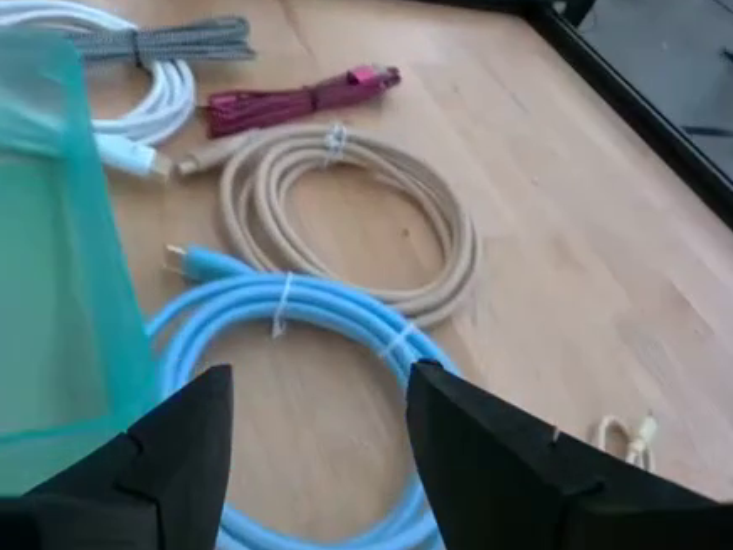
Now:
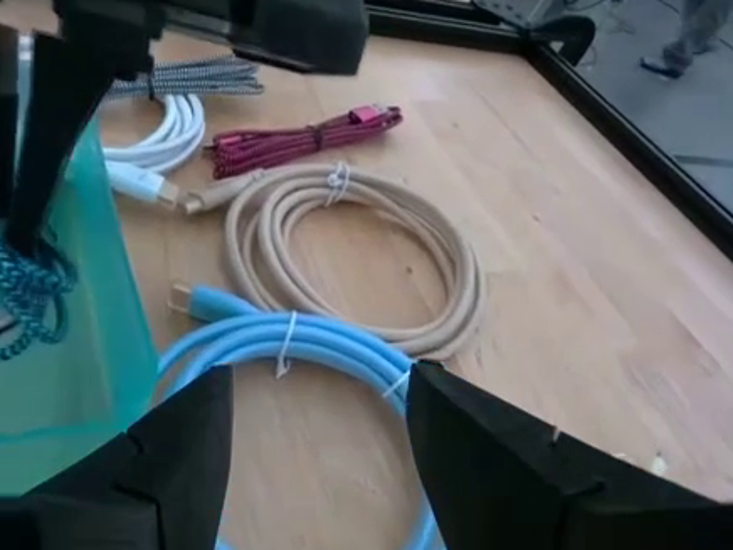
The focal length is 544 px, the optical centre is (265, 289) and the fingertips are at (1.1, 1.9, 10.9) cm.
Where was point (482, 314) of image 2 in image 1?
[478, 278]
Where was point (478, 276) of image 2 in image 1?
[475, 241]
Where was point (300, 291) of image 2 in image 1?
[296, 252]
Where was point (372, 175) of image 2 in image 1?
[369, 137]
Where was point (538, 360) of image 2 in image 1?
[533, 324]
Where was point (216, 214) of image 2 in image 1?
[210, 175]
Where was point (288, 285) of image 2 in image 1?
[284, 246]
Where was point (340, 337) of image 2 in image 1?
[336, 298]
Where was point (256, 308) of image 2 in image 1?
[251, 268]
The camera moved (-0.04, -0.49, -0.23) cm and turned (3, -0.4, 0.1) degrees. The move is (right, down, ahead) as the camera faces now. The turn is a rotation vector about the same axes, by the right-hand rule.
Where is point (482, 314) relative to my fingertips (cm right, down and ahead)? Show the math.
Match in image 1: (478, 278)
Lens distortion: small
With the camera's turn undone = (478, 278) rotated by (-3, 0.4, -0.1) degrees = (482, 306)
Disparity in y = 306 − 314 = -8 px, too small to triangulate
Depth by eye ≈ 31.2 cm
Right of the camera ≈ 12.6 cm
Down from the camera ≈ 1.5 cm
From the fingertips = (right, down, depth) − fingertips = (12.6, 1.5, 31.2) − (1.1, 1.9, 10.9) = (11.5, -0.4, 20.3) cm
Is that point where the fingertips would close? no
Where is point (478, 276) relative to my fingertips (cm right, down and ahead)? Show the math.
Match in image 1: (475, 241)
Lens distortion: small
With the camera's turn undone = (475, 241) rotated by (-3, 0.4, -0.1) degrees = (479, 269)
Disparity in y = 269 − 276 = -7 px, too small to triangulate
Depth by eye ≈ 31.0 cm
Right of the camera = (x − centre x) × depth ÷ focal length = (478 − 265) × 31.0 ÷ 544 = 12.1 cm
Down from the camera = (y − centre y) × depth ÷ focal length = (276 − 289) × 31.0 ÷ 544 = -0.7 cm
From the fingertips = (right, down, depth) − fingertips = (12.1, -0.7, 31.0) − (1.1, 1.9, 10.9) = (11.0, -2.6, 20.1) cm
Is that point where the fingertips would close? no
